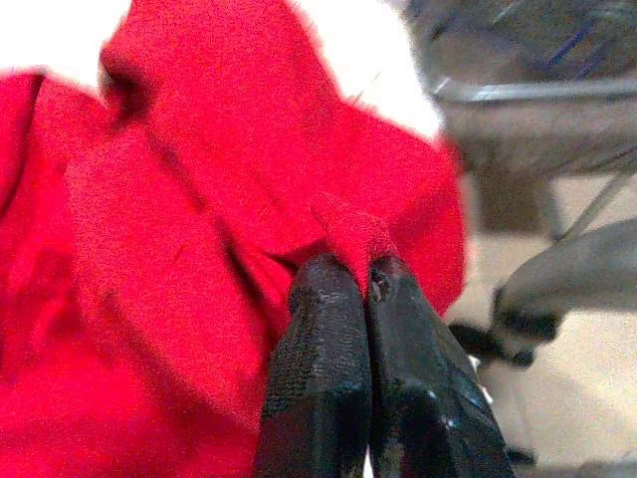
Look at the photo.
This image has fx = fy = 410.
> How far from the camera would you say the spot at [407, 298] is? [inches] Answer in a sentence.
The range from the camera to the spot at [407, 298] is 2.9 inches.
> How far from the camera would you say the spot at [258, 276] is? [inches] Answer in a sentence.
The depth at the spot at [258, 276] is 4.2 inches.
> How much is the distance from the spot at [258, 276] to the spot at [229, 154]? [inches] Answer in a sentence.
In the real scene, the spot at [258, 276] and the spot at [229, 154] are separated by 1.5 inches, point to point.
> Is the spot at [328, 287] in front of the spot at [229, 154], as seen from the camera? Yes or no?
yes
